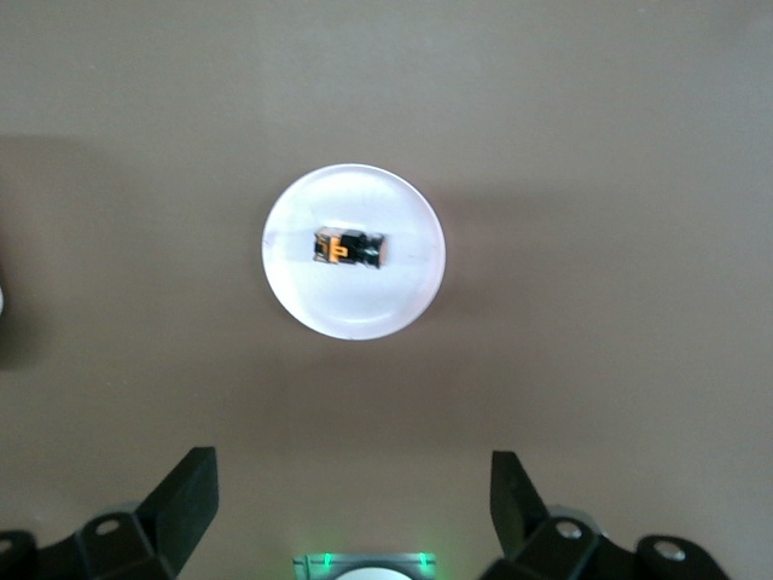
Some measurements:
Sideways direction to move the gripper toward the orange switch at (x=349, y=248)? left
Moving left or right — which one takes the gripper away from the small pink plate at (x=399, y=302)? left
